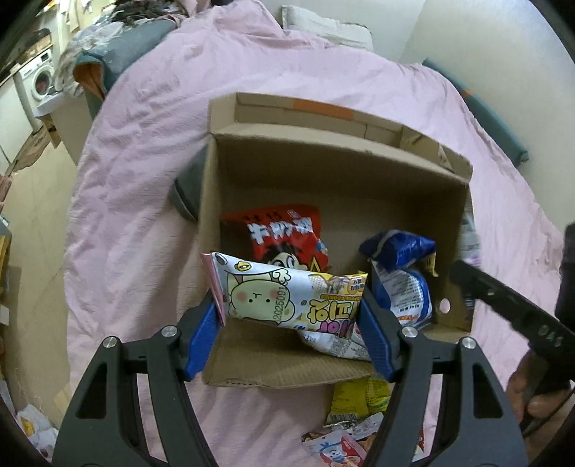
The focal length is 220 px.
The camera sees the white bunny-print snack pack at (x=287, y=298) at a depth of 0.10 meters.
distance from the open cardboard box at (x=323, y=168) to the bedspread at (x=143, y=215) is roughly 0.23 meters
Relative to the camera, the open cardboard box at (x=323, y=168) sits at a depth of 0.20 meters.
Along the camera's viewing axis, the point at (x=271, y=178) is 0.22 meters out.
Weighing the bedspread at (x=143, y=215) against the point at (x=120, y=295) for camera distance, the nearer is the point at (x=120, y=295).
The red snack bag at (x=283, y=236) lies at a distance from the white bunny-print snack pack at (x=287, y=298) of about 0.10 meters.
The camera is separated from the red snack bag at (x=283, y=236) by 0.20 meters.
